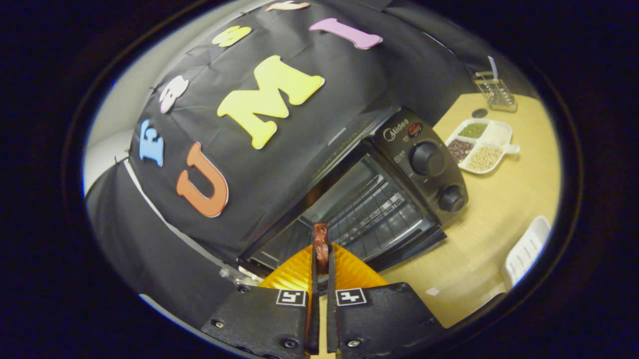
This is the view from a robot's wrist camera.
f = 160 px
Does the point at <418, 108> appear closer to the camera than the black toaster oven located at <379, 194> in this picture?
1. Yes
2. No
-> 2
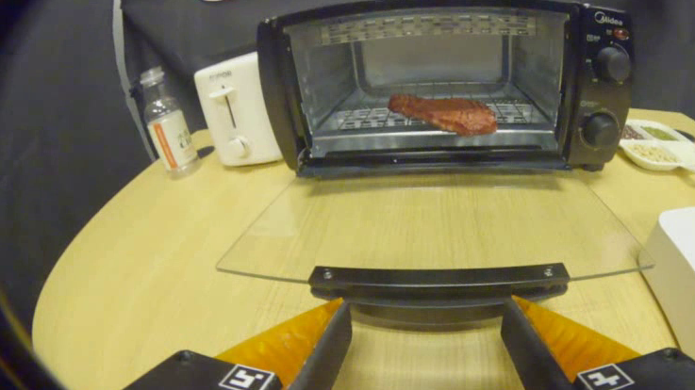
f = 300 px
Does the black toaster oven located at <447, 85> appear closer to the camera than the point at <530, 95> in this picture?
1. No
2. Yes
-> 1
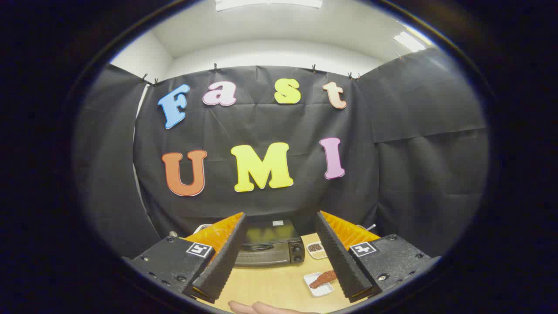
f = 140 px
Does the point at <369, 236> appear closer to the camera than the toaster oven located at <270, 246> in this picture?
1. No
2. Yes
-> 2
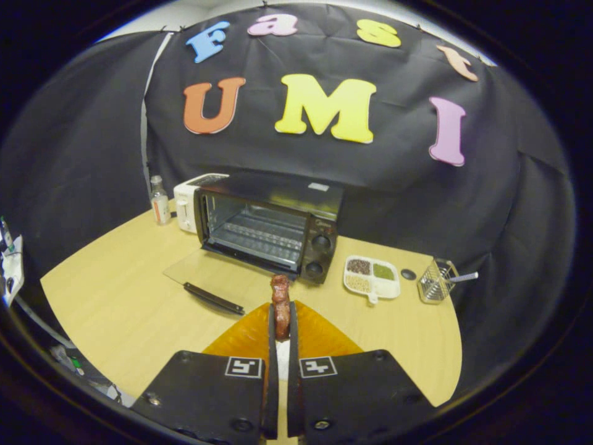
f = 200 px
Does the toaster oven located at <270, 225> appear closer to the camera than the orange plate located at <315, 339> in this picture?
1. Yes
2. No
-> 2
